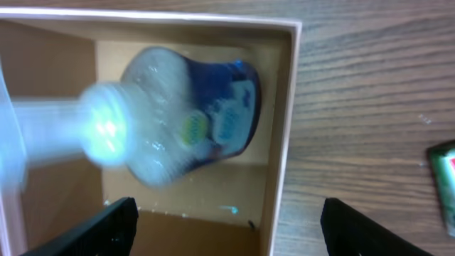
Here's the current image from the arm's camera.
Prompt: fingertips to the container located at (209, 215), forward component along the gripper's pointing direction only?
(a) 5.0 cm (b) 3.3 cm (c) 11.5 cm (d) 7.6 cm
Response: c

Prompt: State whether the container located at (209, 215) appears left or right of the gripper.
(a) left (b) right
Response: a

